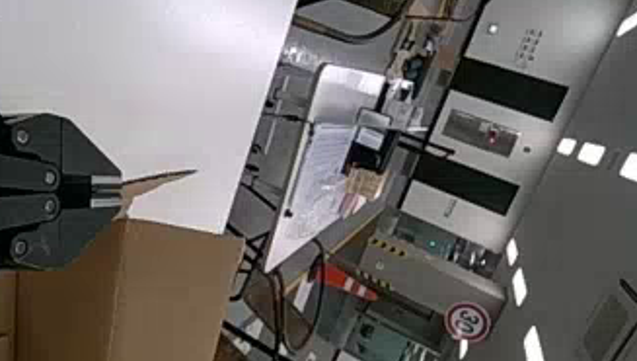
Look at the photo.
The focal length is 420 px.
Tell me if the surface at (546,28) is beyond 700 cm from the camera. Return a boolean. True
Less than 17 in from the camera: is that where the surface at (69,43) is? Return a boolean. True
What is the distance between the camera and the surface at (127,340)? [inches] 9.9 in
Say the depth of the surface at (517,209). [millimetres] 9707 mm
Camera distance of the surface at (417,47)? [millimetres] 5050 mm
